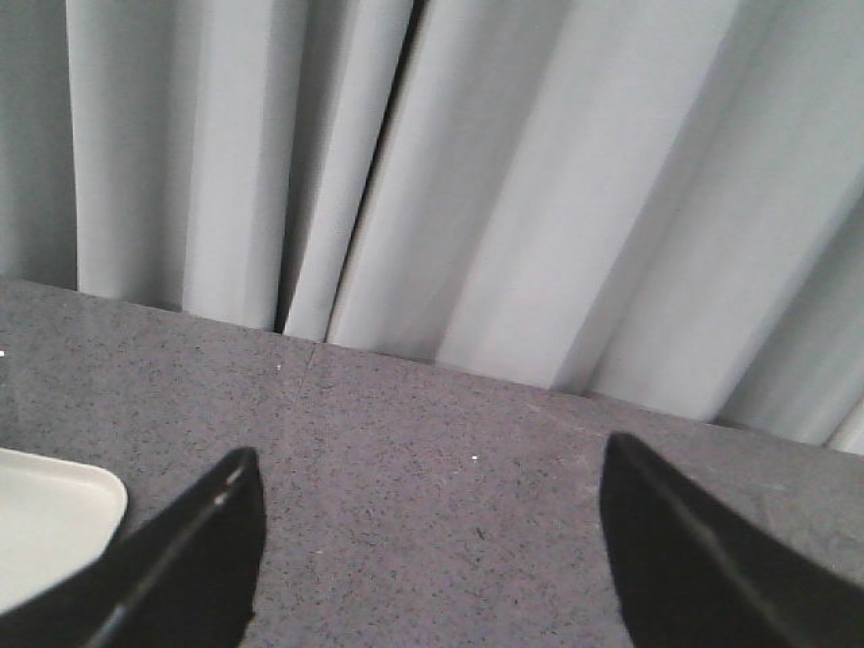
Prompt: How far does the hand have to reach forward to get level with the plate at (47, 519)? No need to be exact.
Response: The approach depth from the fingertips to the plate at (47, 519) is about 26 centimeters.

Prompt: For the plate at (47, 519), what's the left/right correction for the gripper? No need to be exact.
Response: Measured left/right from the fingertips, the plate at (47, 519) sits 25 centimeters to the left.

